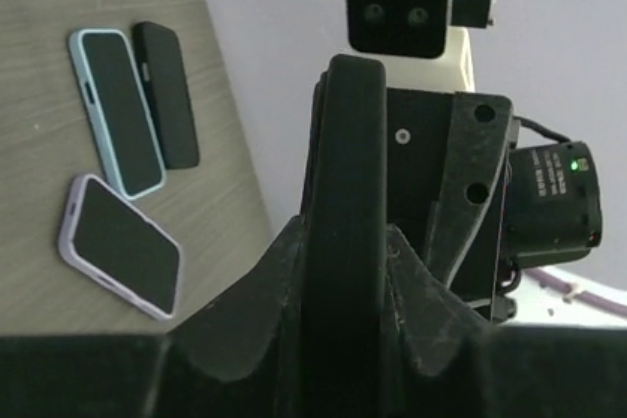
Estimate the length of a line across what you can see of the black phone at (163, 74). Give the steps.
True size ≈ 15.1 cm
Edge pixels: (151, 23), (186, 167)
Apparent size = √((186 - 151)² + (167 - 23)²) = 148 px
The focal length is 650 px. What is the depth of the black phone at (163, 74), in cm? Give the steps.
Depth = focal length × true size / apparent size = 650 × 15.1 / 148 = 66.3 cm
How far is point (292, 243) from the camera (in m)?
0.12
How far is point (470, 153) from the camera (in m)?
0.23
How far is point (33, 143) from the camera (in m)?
0.48
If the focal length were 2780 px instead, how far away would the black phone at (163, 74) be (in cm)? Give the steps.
Depth = focal length × true size / apparent size = 2780 × 15.1 / 148 = 283.6 cm
